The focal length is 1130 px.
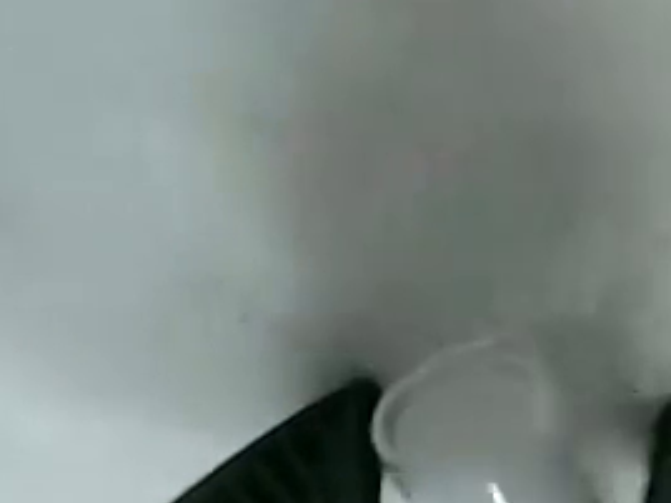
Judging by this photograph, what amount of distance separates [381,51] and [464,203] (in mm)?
17

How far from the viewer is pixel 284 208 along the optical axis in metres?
0.106

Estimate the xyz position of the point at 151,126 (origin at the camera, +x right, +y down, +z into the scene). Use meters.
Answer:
(-0.016, -0.011, 0.103)

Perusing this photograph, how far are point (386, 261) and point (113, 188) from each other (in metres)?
0.026

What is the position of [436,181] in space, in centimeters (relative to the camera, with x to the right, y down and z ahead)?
(0.9, -0.6, 10.4)

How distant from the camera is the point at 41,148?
10.5cm

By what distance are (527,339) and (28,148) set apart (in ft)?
0.164

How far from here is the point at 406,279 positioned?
11.0cm

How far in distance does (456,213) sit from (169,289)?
0.029 m

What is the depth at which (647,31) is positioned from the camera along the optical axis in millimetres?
96

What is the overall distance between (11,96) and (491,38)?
0.042 meters

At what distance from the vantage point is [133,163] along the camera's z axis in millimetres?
105

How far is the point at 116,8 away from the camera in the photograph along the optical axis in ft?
0.322

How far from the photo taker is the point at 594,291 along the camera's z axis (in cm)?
10.9

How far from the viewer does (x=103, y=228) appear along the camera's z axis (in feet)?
0.357

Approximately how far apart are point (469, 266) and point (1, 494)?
5.9 centimetres

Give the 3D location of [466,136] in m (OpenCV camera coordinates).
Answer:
(0.012, -0.010, 0.102)

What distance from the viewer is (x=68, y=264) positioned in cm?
11.2
